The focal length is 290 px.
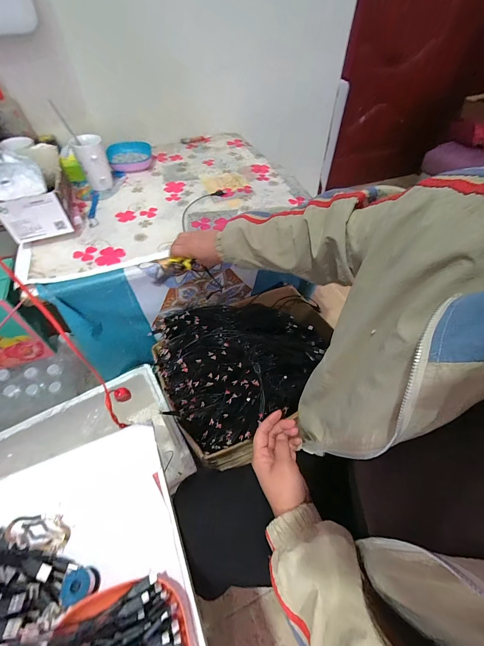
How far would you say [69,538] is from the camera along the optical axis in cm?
35.1

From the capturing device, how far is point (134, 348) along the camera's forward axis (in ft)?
2.626

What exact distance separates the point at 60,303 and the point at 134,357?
0.270 m

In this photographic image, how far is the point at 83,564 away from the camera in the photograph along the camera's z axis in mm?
336

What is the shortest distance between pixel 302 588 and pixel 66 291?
1.986 ft

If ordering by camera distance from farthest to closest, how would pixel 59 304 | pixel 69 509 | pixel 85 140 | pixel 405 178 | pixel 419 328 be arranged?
pixel 405 178
pixel 85 140
pixel 59 304
pixel 69 509
pixel 419 328

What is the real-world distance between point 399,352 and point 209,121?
1.119m

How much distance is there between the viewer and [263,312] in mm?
924

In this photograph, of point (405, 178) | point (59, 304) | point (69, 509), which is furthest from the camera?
point (405, 178)

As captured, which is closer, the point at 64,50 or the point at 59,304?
the point at 59,304

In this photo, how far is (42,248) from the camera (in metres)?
0.648

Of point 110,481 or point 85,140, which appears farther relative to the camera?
point 85,140

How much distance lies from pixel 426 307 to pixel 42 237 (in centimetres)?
75.0

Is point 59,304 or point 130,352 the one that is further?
point 130,352

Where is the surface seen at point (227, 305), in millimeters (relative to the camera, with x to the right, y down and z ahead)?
(-45, -52, 877)

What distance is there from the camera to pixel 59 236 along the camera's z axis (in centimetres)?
66.8

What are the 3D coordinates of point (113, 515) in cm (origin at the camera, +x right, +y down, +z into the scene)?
(-16.4, 24.6, 36.9)

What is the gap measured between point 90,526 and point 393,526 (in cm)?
35.1

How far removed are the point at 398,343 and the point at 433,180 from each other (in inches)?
6.05

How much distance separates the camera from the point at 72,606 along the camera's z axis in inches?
11.80

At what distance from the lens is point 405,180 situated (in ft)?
6.199

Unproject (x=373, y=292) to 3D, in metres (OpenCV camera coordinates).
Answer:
(0.142, -0.033, 0.312)

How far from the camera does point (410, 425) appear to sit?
0.710ft
